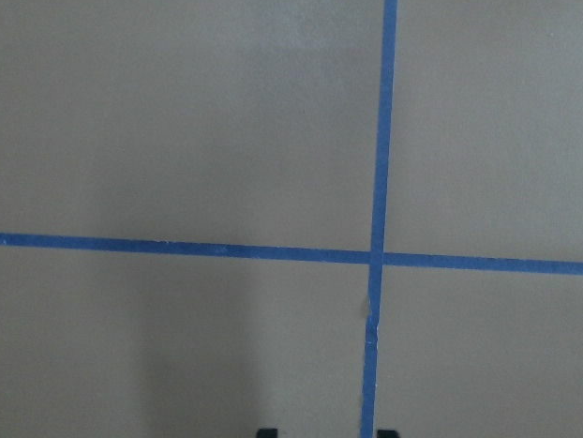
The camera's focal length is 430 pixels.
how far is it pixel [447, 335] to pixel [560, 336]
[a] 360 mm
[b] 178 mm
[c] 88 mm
[c]
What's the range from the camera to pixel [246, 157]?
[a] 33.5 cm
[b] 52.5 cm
[a]
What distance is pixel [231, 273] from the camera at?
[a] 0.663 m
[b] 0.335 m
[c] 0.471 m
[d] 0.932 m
[b]
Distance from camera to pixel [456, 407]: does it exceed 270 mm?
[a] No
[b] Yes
[b]
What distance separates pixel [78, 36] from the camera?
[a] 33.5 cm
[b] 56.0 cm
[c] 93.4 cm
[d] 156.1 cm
[a]
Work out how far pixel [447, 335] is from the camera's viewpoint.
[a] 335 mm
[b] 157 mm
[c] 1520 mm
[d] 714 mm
[a]
